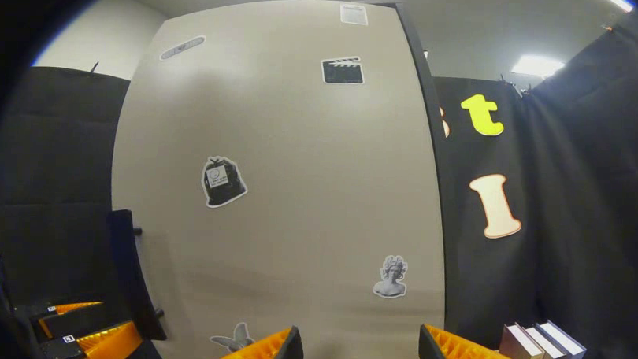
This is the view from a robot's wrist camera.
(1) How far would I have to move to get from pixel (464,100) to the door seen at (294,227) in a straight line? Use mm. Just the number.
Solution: 1196
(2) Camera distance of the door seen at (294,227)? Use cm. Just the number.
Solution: 22.2
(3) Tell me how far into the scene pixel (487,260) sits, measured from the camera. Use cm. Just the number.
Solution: 70.3
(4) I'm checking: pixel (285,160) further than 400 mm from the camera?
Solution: Nope
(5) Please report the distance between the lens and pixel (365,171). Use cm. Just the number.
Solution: 24.2
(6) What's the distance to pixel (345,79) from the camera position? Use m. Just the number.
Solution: 0.258
